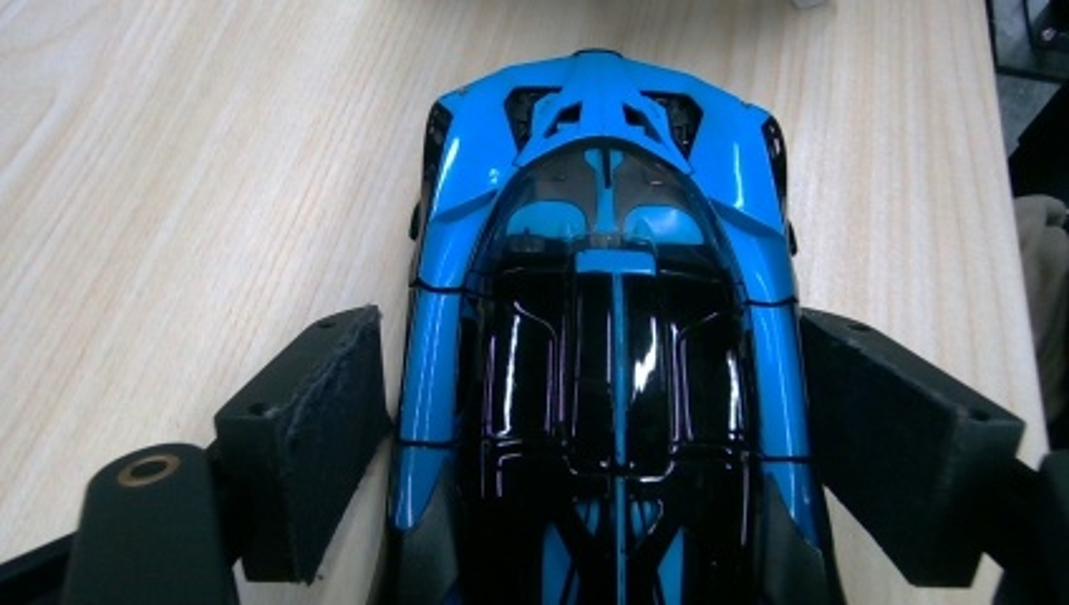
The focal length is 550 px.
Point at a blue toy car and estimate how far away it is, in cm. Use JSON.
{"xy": [603, 485], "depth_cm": 6.9}
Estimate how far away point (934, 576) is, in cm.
6.5
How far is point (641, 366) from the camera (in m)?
0.072
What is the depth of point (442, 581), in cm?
6.7
